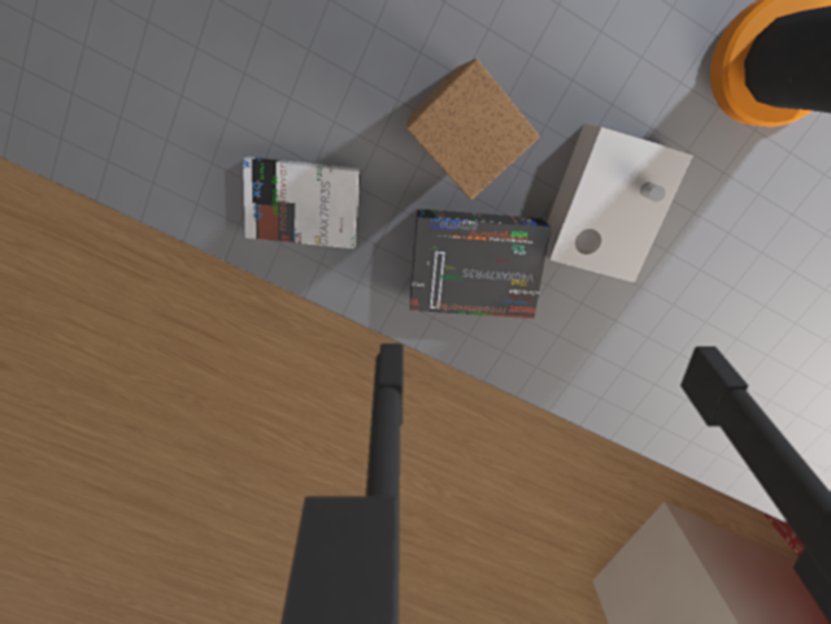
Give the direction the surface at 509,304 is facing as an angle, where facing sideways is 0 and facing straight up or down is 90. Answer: 90 degrees.
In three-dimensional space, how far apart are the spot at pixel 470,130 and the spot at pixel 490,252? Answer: 14 centimeters.
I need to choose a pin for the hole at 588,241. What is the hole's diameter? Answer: 2 centimeters.
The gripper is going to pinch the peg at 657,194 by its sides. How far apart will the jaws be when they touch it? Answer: 1 centimeter.
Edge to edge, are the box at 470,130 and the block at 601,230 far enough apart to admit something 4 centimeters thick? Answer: Yep.
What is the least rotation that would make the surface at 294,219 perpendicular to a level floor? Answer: 90 degrees.
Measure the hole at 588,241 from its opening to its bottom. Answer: 1 centimeter.
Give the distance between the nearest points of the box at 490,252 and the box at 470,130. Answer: 3 centimeters.
